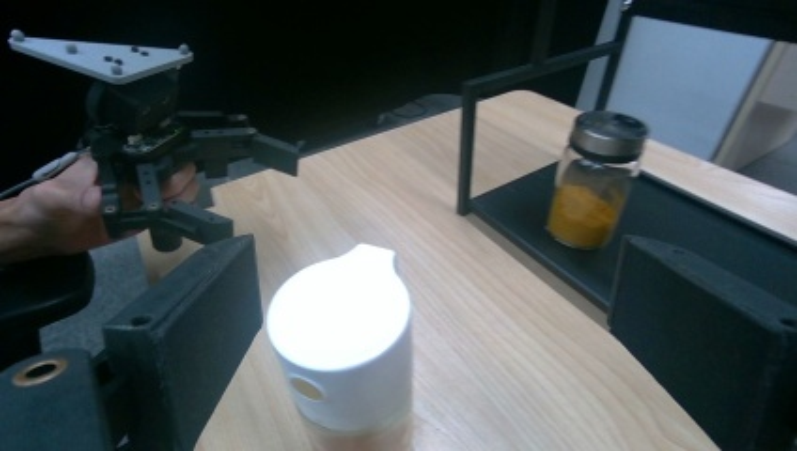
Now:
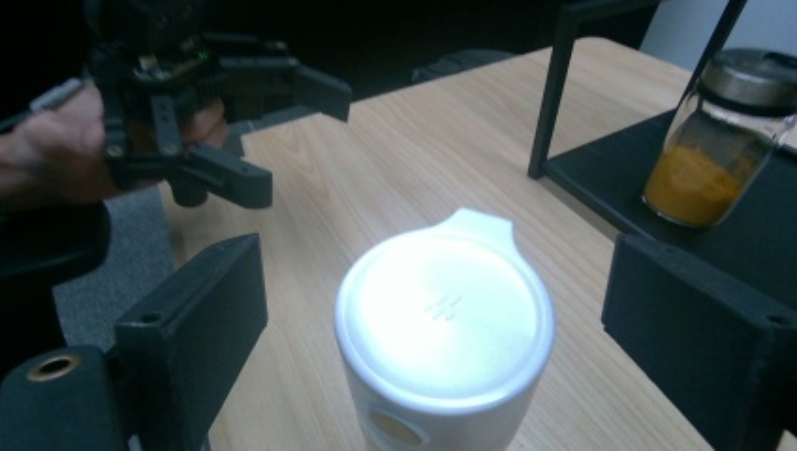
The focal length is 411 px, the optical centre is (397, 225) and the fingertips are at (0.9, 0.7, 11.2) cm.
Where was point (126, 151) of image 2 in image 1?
[118, 208]
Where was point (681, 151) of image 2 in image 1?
[567, 190]
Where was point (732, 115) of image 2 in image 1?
[595, 163]
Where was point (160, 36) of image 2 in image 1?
[145, 119]
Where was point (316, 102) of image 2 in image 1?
[270, 161]
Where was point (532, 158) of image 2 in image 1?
[459, 199]
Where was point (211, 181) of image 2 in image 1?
[186, 228]
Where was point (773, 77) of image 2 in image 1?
[614, 136]
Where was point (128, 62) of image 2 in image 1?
[119, 140]
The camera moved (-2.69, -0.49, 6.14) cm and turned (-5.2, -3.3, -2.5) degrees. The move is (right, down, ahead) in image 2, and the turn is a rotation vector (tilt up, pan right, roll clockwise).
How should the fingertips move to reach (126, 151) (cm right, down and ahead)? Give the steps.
Same point in image 1: (118, 208)
Lens distortion: small, but the parallax is too slight for a reliable depth
Estimated depth ≈ 19.5 cm
Right of the camera ≈ -13.0 cm
Down from the camera ≈ -3.6 cm
Offset = (right, down, depth) − fingertips = (-13.0, -3.6, 19.5) − (0.9, 0.7, 11.2) = (-13.9, -4.3, 8.3) cm
Between the fingers? no
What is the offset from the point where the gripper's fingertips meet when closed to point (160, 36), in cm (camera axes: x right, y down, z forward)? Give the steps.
Same point in image 1: (145, 119)
Lens distortion: small
With the camera's turn undone = (145, 119) rotated by (5.2, 3.3, 2.5) degrees = (175, 72)
Parallax in y = 72 − 36 = 36 px
Pixels from centre = 72 − 225 = -153 px
Depth = (focal length × move down − pixels from centre × move ahead) ÷ parallax = (411 × (-0.49) − (-153) × 6.14) ÷ 36 = (-201.39 − (-939.42)) ÷ 36 = 738.03 ÷ 36 = 20.5 cm
Right of the camera ≈ -12.0 cm
Down from the camera ≈ -9.6 cm
Offset = (right, down, depth) − fingertips = (-12.0, -9.6, 20.5) − (0.9, 0.7, 11.2) = (-12.9, -10.3, 9.3) cm
Between the fingers? no
